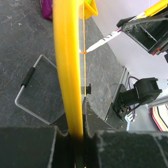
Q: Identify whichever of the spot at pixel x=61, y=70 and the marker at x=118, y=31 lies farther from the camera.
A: the marker at x=118, y=31
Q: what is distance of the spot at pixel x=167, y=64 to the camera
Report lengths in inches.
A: about 30.0 in
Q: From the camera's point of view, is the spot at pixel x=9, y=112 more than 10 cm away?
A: yes
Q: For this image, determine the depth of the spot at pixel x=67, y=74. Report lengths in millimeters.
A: about 55 mm
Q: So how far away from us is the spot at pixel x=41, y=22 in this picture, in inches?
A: about 15.2 in
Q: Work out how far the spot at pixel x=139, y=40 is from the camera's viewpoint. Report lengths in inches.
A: about 10.7 in
